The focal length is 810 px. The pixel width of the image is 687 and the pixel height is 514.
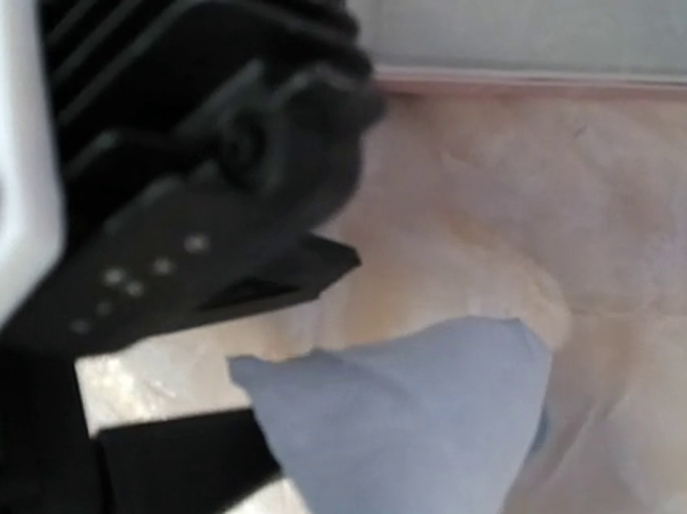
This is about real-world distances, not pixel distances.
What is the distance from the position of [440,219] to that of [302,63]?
0.604 feet

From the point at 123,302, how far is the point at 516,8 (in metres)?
0.206

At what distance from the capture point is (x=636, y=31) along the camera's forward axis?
24.2 centimetres

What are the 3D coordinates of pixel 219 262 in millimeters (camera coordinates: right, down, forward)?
(-12, 1, 79)

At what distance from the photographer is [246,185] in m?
0.069

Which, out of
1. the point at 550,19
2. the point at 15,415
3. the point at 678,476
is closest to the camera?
the point at 15,415

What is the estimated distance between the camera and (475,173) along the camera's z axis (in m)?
0.254

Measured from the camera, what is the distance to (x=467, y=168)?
0.255 meters

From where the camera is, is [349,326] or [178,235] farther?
[349,326]

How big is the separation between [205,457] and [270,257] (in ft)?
0.210

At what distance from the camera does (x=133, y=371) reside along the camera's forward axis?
0.911 ft

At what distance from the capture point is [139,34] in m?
0.067

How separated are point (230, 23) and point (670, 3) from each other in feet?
0.705

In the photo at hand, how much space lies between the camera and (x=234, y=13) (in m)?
0.067

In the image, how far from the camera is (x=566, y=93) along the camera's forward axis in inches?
9.70

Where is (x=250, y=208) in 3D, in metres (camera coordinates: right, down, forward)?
(-0.008, -0.004, 0.071)

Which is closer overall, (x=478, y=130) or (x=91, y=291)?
(x=91, y=291)

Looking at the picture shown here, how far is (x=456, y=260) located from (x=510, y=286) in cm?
1.9

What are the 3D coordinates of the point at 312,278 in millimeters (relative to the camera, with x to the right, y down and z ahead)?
(-7, 5, 191)

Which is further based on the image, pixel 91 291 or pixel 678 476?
pixel 678 476

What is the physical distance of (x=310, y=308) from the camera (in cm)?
26.3

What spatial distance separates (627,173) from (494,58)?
0.183ft

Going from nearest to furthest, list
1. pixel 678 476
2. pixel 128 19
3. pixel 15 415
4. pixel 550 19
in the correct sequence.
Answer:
pixel 128 19 → pixel 15 415 → pixel 678 476 → pixel 550 19
